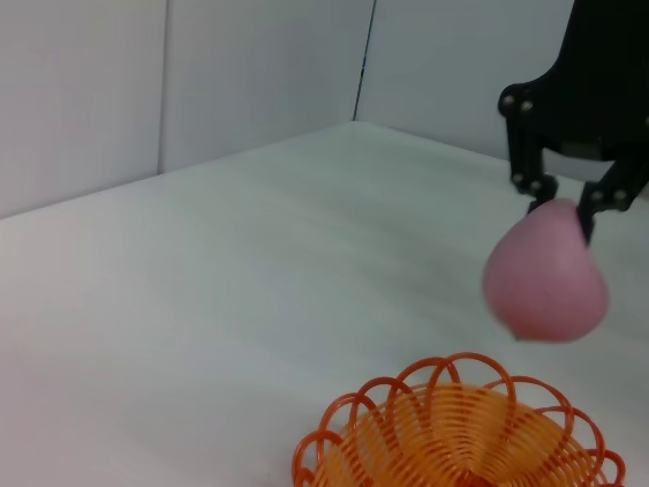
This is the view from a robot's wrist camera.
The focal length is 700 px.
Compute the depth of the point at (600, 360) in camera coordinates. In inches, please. 18.3 in.
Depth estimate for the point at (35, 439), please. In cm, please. 32.5 cm.
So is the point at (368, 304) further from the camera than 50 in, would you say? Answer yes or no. No.
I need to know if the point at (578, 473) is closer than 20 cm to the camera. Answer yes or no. No.
